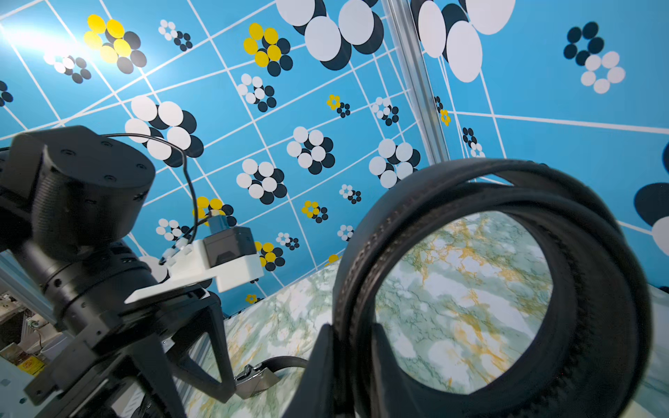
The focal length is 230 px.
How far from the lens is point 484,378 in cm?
27.1

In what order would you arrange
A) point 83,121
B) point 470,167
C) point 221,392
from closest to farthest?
point 470,167 → point 221,392 → point 83,121

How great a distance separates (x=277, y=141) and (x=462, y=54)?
0.413 meters

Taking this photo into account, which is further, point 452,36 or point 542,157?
point 452,36

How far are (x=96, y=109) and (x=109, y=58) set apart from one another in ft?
0.337

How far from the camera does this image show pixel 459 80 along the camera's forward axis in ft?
1.493

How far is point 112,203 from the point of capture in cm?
17.7

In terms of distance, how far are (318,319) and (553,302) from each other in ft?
1.324

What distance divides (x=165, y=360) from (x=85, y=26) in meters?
0.616

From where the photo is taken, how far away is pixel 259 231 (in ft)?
2.050

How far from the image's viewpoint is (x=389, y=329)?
0.375m

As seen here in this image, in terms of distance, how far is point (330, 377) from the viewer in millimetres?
67

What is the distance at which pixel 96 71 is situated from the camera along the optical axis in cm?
46.6

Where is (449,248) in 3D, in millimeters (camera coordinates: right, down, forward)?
(206, 81, 469)

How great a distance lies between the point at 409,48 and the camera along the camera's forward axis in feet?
1.721

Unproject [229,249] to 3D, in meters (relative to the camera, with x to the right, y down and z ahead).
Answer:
(-0.097, 0.035, 0.193)

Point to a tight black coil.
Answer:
[598, 289]

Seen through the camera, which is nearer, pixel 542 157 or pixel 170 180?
pixel 542 157
